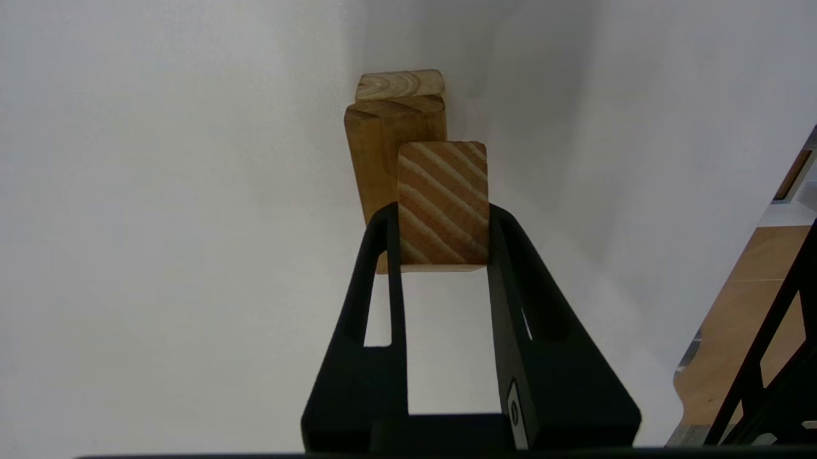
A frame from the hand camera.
I'm wondering how far the triangular block at [443, 192] is from the pale arched block at [401, 85].
1.8 inches

